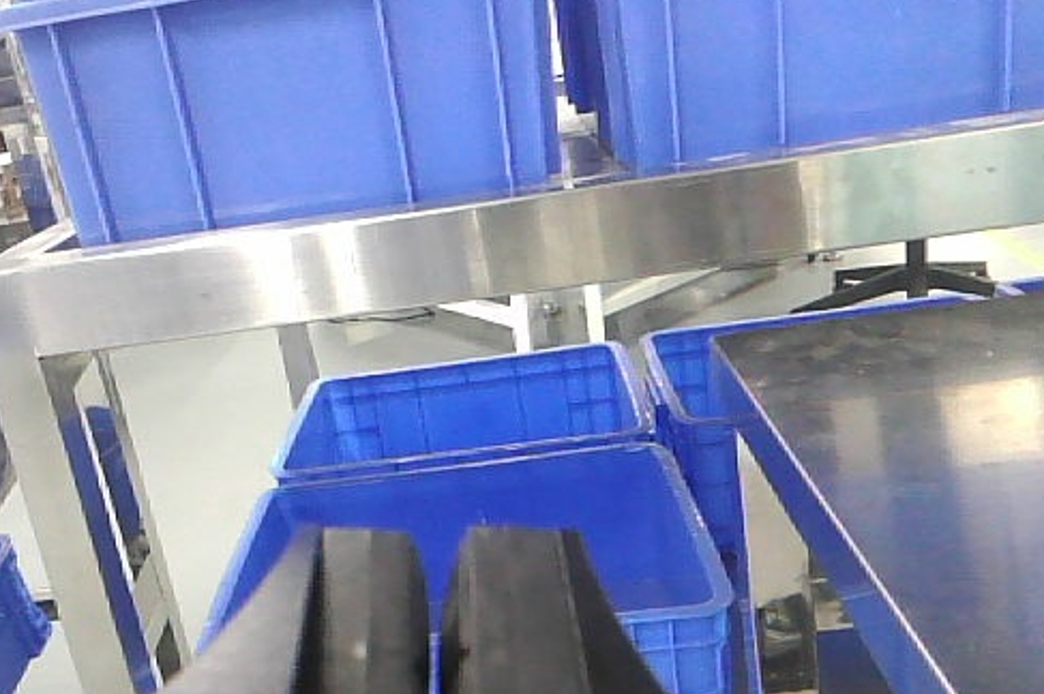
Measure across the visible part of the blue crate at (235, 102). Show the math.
Actual size ≈ 31.6 cm
Opposite edges: (50, 134), (547, 50)
Apparent size = sqrt((547 - 50)^2 + (134 - 50)^2) = 504 px
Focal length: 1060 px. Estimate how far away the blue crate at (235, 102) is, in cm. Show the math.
Depth = focal length * actual size / apparent size = 1060 * 31.6 / 504 = 66.5 cm
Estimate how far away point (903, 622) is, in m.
0.36
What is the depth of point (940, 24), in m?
0.64
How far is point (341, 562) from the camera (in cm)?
10.9
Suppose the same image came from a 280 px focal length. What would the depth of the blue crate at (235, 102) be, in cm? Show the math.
Depth = focal length * actual size / apparent size = 280 * 31.6 / 504 = 17.6 cm
